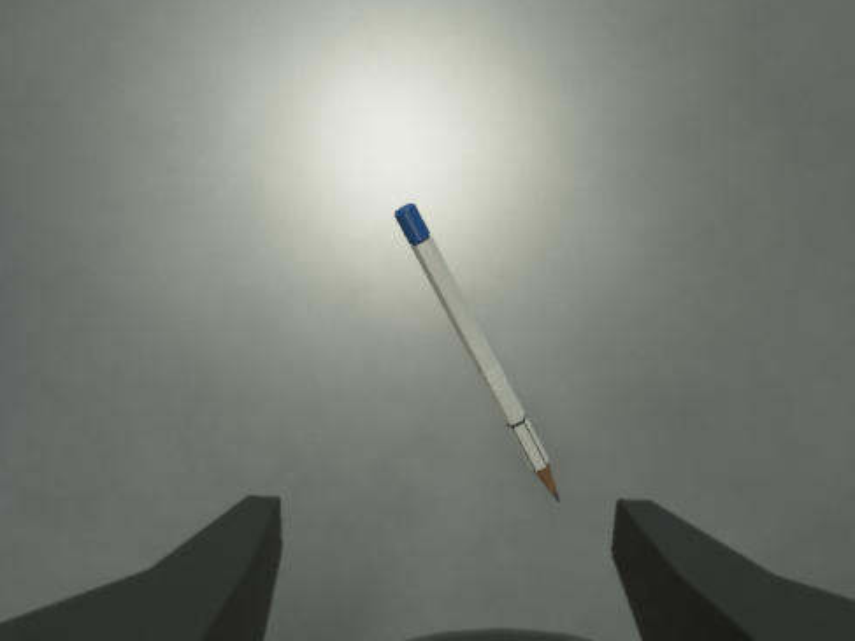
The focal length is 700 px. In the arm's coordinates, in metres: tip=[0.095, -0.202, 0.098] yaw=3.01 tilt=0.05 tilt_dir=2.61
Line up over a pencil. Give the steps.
Pencil: at (474, 341)
Going straight down, the gripper lands at: (413, 332)
Offset right in the picture ≈ 0.021 m
Offset up in the picture ≈ 0.000 m
Picture right, in the arm's axes = (cos(yaw), sin(yaw)) = (cos(3.01), sin(3.01)) = (-0.991, 0.131)
Picture up, in the arm's axes = (-sin(yaw), cos(yaw)) = (-0.131, -0.991)
Move = offset right × picture right + offset up × picture up = 0.021 × (-0.991, 0.131) + 0.000 × (-0.131, -0.991) = (-0.021, 0.003) m
New position = tip + move = (0.095, -0.202) + (-0.021, 0.003) = (0.074, -0.199) m
Length of the move = √((-0.021)² + 0.003²) = 0.021 m
Lined up to begin with (within 0.02 m)? 0.021 ≥ 0.02, so no
